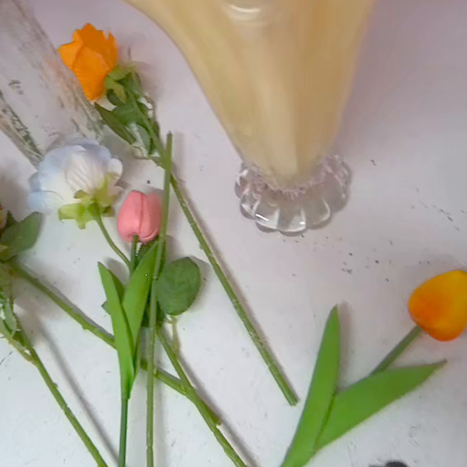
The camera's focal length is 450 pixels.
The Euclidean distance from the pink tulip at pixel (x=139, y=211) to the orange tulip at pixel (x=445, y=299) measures 23 centimetres.
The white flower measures 7 centimetres across.
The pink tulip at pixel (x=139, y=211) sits 38 centimetres from the camera.
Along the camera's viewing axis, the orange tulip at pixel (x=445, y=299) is 29 centimetres out.
